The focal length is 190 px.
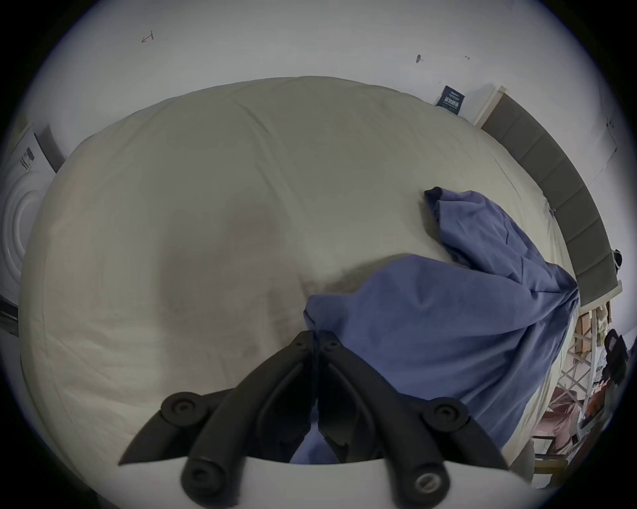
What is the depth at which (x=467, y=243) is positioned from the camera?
0.172 m

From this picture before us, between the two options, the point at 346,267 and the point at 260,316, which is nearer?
the point at 260,316

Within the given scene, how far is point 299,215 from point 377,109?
0.380 m

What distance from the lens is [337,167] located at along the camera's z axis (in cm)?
21.7

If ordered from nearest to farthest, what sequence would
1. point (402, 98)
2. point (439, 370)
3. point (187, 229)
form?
point (439, 370)
point (187, 229)
point (402, 98)

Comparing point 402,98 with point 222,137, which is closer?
point 222,137

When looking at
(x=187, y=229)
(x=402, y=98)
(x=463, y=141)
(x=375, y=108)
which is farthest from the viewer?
(x=402, y=98)

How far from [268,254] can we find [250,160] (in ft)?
0.429

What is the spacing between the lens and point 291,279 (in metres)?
0.152

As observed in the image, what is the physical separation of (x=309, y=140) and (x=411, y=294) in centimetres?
23.5

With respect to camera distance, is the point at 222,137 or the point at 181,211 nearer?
the point at 181,211

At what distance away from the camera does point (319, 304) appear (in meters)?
0.126

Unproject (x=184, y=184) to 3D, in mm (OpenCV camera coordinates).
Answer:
(-158, -83, 174)

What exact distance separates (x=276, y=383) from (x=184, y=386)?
0.112 metres

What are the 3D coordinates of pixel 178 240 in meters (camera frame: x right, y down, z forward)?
(-0.135, -0.015, 0.148)

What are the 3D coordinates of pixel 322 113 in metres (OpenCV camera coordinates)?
(0.006, -0.263, 0.283)

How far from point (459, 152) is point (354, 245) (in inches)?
17.07

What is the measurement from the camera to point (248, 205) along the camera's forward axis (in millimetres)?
174

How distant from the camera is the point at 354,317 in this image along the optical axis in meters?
0.124

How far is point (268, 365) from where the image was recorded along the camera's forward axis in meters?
0.073

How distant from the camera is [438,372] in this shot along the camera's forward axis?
12.4 cm

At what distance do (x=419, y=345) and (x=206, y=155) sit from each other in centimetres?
32.0

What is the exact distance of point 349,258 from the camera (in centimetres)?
16.8
